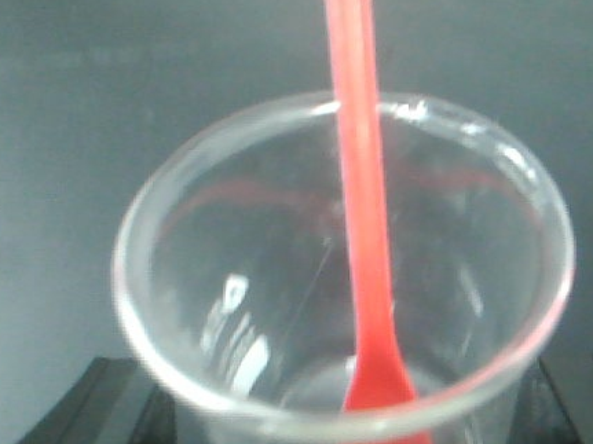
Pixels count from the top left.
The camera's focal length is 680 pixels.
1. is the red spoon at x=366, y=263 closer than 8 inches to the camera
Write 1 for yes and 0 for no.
1
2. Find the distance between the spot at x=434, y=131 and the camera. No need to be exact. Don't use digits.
Six inches
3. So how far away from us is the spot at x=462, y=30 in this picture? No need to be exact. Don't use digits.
Ten inches
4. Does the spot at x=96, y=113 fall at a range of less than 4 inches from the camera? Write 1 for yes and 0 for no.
0
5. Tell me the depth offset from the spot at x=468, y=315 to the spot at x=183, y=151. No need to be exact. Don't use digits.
Two inches
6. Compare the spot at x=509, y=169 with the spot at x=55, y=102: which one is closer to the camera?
The spot at x=509, y=169
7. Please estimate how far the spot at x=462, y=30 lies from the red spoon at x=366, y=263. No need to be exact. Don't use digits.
Seven inches
